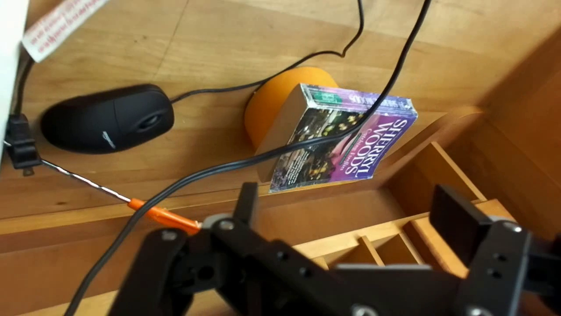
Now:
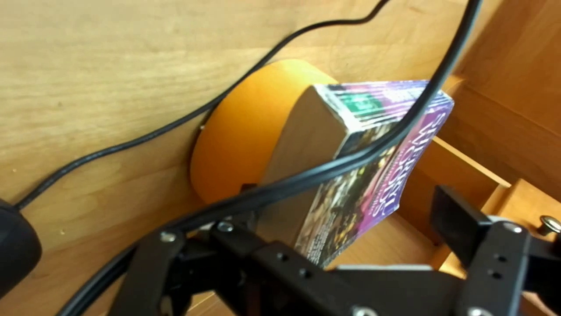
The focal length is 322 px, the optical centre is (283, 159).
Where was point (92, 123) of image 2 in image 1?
[211, 75]
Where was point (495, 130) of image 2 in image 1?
[500, 160]
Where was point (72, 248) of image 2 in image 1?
[184, 131]
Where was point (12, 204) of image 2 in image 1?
[173, 100]
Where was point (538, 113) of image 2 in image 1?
[538, 155]
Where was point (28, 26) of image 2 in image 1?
[203, 35]
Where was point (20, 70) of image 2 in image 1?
[195, 49]
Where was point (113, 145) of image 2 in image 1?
[216, 87]
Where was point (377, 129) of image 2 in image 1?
[329, 111]
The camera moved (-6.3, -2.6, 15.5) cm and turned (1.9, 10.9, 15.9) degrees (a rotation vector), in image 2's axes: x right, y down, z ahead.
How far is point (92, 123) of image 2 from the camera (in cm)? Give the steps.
In image 1: (211, 75)
Lens distortion: small
With the camera's turn undone = (211, 75) rotated by (-1.9, -10.9, -15.9) degrees = (124, 114)
Disparity in x = 124 - 92 = 32 px
Pixels from centre = 124 - 283 = -159 px
Depth = (focal length × move right - pixels from centre × move ahead) / disparity = (322 × (-6.3) - (-159) × 15.5) / 32 = (-2028.6 - (-2464.5)) / 32 = 435.9 / 32 = 13.6 cm
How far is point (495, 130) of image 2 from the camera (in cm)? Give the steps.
In image 1: (500, 160)
Lens distortion: small
With the camera's turn undone = (500, 160) rotated by (-1.9, -10.9, -15.9) degrees = (415, 124)
Disparity in x = 415 - 495 = -80 px
Pixels from centre = 415 - 283 = 132 px
Depth = (focal length × move right - pixels from centre × move ahead) / disparity = (322 × (-6.3) - 132 × 15.5) / (-80) = (-2028.6 - 2046) / (-80) = -4074.6 / (-80) = 50.9 cm
